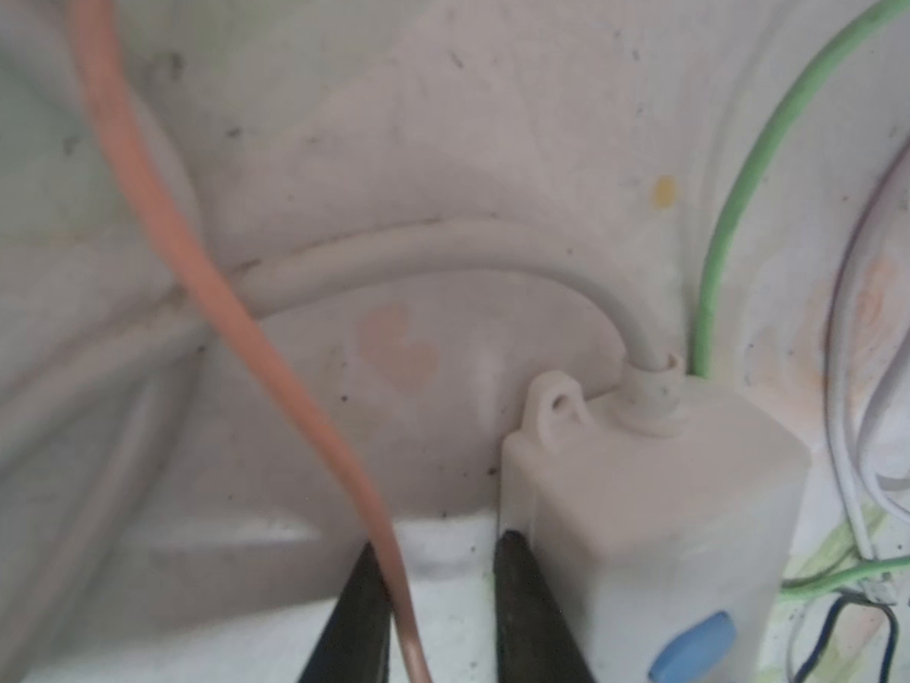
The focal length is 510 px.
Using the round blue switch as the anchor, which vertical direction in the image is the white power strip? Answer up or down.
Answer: up
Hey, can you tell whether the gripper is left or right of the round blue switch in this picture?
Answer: left
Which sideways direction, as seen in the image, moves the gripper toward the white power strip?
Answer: right
